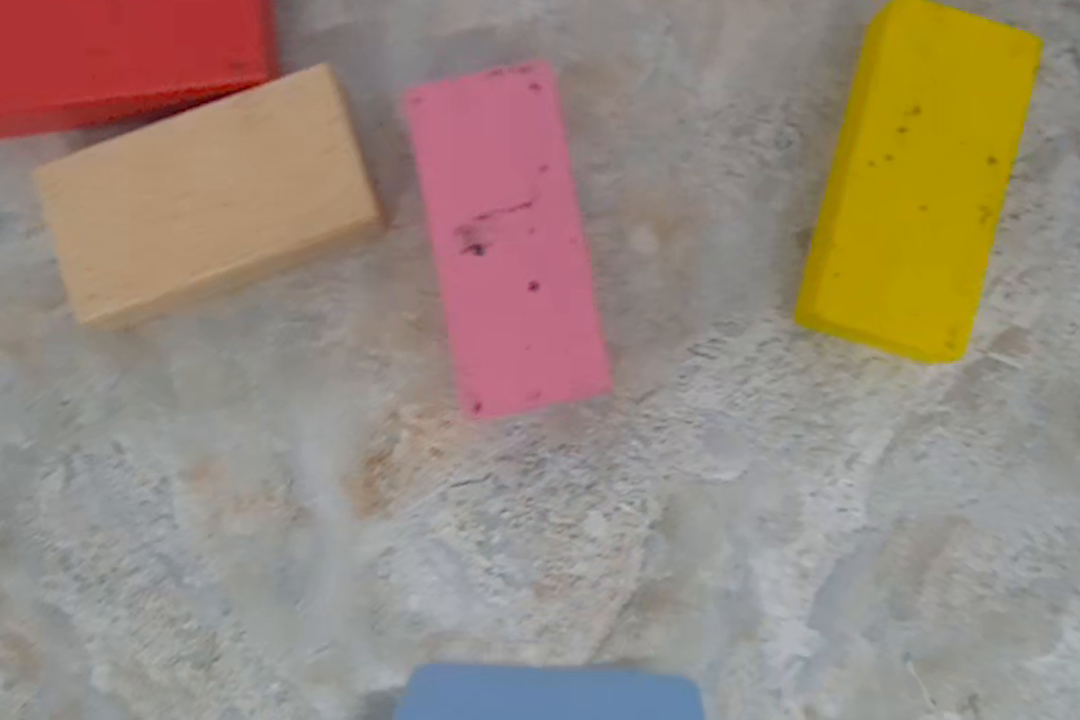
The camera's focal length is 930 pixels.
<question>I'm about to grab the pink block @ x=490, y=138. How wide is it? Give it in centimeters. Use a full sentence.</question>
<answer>Width-wise, the pink block @ x=490, y=138 comes in at 2.9 centimeters.</answer>
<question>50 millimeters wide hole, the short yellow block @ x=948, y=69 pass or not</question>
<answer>yes</answer>
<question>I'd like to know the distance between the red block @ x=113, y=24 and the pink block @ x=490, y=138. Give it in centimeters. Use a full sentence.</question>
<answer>A string stretched from the red block @ x=113, y=24 to the pink block @ x=490, y=138 would measure 7.3 centimeters.</answer>
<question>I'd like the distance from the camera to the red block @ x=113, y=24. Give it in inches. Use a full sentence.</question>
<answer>The red block @ x=113, y=24 is at a depth of 6.9 inches.</answer>
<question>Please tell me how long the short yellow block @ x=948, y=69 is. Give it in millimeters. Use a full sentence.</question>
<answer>The longest visible dimension of the short yellow block @ x=948, y=69 is 62 millimeters.</answer>
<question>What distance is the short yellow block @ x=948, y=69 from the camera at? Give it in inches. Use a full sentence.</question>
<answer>Along the camera's viewing axis, the short yellow block @ x=948, y=69 is 7.0 inches out.</answer>
